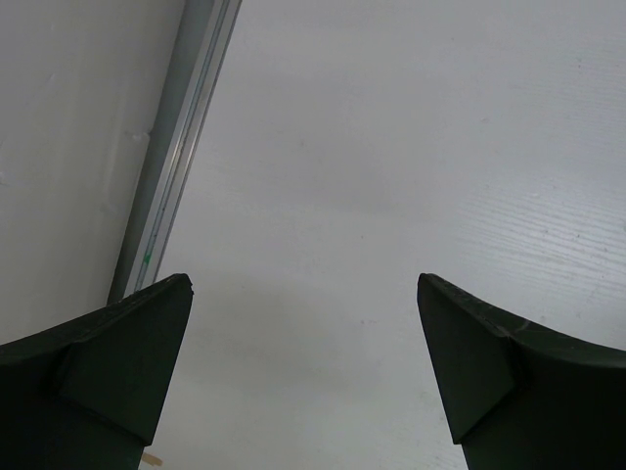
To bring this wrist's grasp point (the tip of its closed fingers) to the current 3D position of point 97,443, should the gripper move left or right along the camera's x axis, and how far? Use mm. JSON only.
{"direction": "left", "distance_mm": 45}

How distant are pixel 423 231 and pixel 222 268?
0.181 m

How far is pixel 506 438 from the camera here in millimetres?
81

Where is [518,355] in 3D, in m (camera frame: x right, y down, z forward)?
(0.040, 0.023, 0.076)

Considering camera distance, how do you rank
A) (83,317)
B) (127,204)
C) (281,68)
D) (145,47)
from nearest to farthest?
1. (83,317)
2. (281,68)
3. (145,47)
4. (127,204)

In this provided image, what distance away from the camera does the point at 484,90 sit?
31.4cm

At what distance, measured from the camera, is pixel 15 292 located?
1.082ft

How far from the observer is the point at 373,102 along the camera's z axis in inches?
13.13

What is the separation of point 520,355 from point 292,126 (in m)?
0.307

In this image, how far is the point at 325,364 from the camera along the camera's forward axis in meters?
0.323

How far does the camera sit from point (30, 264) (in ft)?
1.107

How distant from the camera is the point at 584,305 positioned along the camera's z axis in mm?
284

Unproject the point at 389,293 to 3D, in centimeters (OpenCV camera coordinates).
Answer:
(6.1, 4.4, 31.7)

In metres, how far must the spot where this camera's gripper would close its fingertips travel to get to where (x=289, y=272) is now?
0.189

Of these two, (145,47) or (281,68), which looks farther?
(145,47)

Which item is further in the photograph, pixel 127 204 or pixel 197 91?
pixel 127 204

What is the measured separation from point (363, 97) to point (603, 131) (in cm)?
19.0

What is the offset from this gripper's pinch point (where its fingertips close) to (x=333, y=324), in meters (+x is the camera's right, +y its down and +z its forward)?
(0.020, 0.055, 0.175)

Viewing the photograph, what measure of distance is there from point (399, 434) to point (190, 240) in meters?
0.249

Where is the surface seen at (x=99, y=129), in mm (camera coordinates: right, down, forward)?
(-212, -109, 372)

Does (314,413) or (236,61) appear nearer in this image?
(314,413)

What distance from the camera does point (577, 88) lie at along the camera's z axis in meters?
0.298

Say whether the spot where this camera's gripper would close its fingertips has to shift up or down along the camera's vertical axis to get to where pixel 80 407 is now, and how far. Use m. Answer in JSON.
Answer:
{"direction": "down", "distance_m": 0.020}

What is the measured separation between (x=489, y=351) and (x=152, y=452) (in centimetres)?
36.9

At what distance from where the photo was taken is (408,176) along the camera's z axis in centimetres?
32.1

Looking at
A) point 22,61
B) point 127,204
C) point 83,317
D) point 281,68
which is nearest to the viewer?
point 83,317
